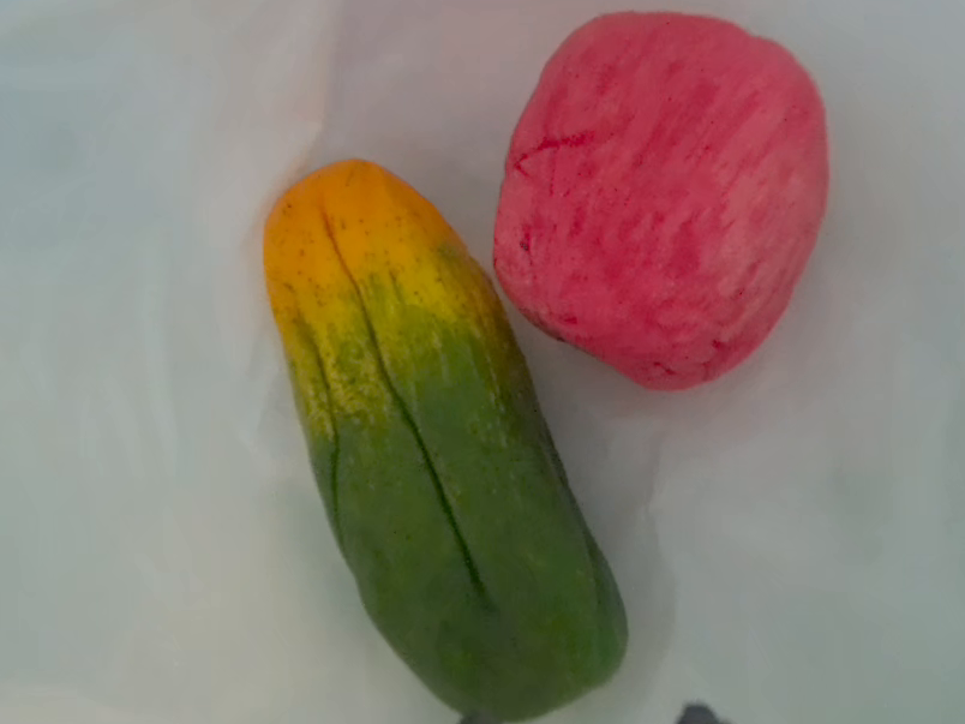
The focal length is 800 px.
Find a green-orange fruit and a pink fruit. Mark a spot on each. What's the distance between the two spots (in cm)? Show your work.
Green-orange fruit: at (490, 596), depth ≈ 16.0 cm
Pink fruit: at (666, 171), depth ≈ 15.1 cm
Offset across the image ≈ 8.5 cm
Depth offset = 16.0 - 15.1 = 0.9 cm
Total distance = sqrt(offset across the image^2 + depth offset^2) = sqrt(8.5^2 + 0.9^2) = 8.5 cm
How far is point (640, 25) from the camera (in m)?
0.167
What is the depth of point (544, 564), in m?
0.162
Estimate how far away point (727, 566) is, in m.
0.181
